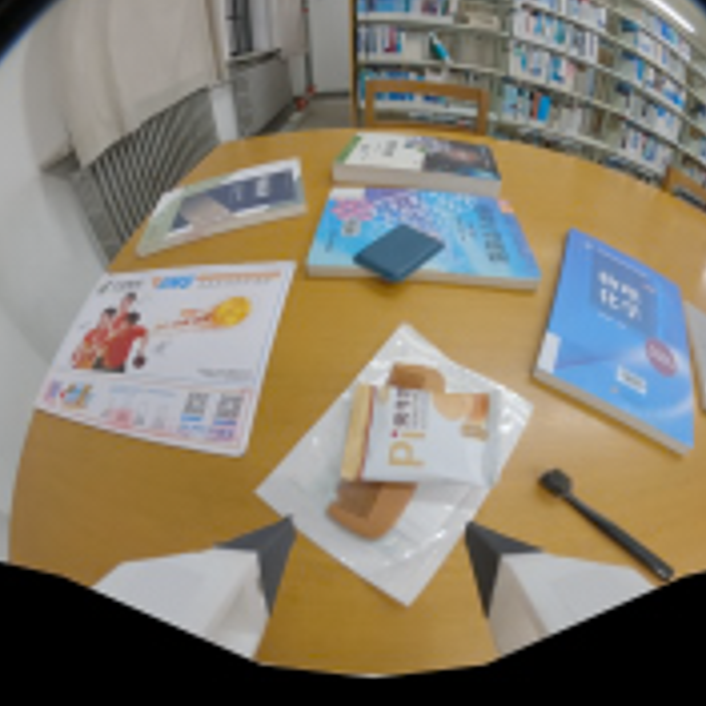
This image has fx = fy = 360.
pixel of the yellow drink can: Not in this picture.
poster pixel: 170,355
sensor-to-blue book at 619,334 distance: 28.6 centimeters.
